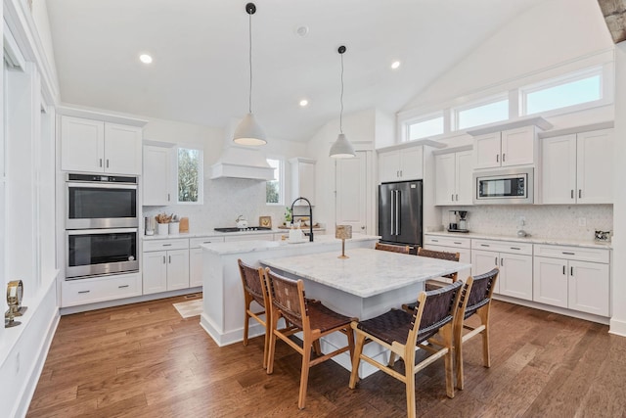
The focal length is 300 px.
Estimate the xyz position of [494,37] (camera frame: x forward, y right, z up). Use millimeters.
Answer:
(4785, 2899, 2735)

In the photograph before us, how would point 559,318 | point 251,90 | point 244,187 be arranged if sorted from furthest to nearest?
point 244,187 → point 251,90 → point 559,318

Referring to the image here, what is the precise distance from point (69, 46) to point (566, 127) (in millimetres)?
6253

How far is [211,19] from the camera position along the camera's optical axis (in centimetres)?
344

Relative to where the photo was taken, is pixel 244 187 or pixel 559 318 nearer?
pixel 559 318

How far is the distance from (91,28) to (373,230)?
16.2 feet

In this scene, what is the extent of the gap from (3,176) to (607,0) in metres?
4.38

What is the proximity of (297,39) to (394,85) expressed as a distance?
83.5 inches

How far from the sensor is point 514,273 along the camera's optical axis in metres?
4.04

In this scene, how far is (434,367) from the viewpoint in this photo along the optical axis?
248 cm

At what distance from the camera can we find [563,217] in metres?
4.10

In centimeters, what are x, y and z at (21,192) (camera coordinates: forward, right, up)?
(238, -232, 13)

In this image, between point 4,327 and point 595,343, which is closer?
point 4,327

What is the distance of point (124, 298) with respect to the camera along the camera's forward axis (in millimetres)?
4031

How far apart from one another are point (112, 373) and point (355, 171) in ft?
15.3

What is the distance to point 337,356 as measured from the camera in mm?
2504

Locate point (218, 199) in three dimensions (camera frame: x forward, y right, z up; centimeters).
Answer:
(554, -174, 18)

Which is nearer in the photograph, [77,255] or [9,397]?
[9,397]

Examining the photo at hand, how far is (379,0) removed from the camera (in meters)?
3.69

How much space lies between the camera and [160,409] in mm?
1967

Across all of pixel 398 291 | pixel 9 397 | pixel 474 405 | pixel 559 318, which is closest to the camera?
pixel 9 397

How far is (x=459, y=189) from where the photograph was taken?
4.96 meters

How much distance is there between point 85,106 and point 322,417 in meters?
4.97
